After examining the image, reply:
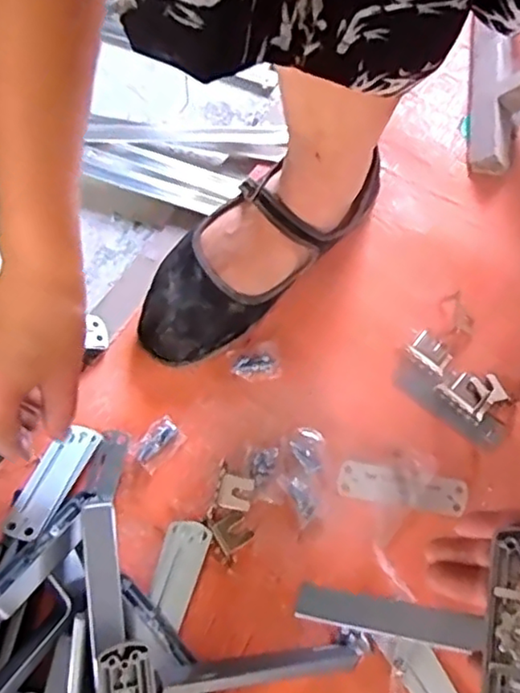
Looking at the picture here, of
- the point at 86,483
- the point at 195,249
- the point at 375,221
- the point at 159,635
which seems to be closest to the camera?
the point at 159,635

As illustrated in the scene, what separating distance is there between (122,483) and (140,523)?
33 millimetres

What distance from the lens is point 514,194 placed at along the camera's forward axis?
0.59 m

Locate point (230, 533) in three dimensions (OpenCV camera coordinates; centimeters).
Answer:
(-2.2, 13.7, 45.0)

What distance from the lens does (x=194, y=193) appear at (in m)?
0.61

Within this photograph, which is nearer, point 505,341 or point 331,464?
point 331,464

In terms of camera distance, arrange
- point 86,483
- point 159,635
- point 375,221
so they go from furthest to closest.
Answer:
point 375,221
point 86,483
point 159,635

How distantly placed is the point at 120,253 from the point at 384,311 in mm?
241

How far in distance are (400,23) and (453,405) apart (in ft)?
0.99

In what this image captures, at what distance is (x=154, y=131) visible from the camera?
2.048 feet

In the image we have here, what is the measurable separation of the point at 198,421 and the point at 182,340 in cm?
6.4

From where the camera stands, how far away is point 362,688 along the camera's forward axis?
0.41 meters

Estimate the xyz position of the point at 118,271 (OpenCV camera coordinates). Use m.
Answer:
(-0.126, -0.067, 0.562)

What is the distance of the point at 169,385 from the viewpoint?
503 millimetres

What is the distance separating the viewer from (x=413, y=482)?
46.3 centimetres

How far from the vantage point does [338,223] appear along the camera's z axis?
495mm

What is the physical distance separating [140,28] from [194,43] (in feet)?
0.06

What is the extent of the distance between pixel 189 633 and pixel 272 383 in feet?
0.64

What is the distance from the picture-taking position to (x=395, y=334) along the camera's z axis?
0.52 metres

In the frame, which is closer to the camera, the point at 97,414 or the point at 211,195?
the point at 97,414

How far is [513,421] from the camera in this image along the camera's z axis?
0.49 m

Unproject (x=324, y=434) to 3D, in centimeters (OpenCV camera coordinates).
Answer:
(5.0, 6.9, 48.2)

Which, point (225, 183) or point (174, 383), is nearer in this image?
point (174, 383)
